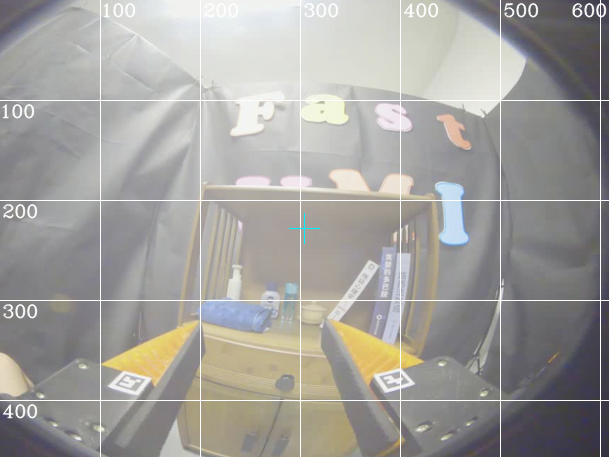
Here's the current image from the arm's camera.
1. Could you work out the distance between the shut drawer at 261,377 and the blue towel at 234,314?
184 mm
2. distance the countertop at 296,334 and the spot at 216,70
1901 mm
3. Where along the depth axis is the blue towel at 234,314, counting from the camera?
498 mm
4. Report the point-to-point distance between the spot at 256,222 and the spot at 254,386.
620 mm
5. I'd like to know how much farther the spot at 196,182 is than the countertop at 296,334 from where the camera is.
369 mm
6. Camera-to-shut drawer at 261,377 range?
394 mm
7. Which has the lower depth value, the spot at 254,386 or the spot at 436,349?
the spot at 254,386
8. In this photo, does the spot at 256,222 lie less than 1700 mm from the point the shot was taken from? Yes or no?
yes
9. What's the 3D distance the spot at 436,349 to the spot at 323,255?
685 mm
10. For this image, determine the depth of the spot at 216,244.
639 mm
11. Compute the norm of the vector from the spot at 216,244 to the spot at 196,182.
444 mm
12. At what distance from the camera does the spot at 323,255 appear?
811 mm
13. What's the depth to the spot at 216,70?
1251 mm
